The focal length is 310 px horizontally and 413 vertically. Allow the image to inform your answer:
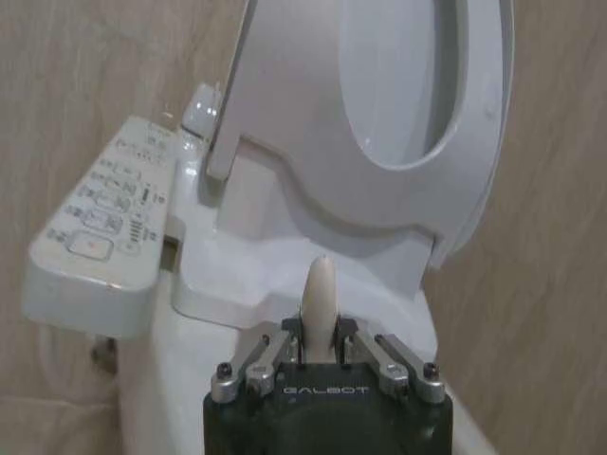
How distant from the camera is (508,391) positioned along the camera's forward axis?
2.095ft

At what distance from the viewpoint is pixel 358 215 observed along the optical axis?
40.4 cm

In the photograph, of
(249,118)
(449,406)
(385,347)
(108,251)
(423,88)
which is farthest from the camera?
(423,88)

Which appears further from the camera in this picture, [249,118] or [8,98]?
[8,98]

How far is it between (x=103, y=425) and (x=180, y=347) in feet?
1.79

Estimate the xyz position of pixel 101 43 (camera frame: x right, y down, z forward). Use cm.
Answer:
(-36.6, -25.0, 54.3)

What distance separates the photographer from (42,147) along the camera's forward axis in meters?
0.54

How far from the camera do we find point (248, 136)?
337 millimetres

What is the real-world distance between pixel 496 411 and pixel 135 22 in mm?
927

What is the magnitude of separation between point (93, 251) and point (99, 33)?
51.1 centimetres

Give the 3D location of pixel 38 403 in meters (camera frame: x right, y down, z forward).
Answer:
(-0.541, 0.263, 0.615)

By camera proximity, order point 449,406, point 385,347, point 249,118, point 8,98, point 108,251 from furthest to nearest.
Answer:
point 8,98 → point 249,118 → point 108,251 → point 385,347 → point 449,406

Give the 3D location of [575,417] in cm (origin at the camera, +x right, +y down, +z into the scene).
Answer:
(47.8, 25.0, 53.9)

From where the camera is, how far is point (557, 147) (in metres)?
0.66

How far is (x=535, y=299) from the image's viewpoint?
0.63 m

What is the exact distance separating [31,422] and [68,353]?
105mm

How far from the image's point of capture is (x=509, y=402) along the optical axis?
24.91 inches

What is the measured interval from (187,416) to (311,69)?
0.879 ft

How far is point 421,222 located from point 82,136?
1.964 ft

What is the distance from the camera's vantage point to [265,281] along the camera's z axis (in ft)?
1.16

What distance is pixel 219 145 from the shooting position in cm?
33.2

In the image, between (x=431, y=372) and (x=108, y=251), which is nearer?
(x=431, y=372)
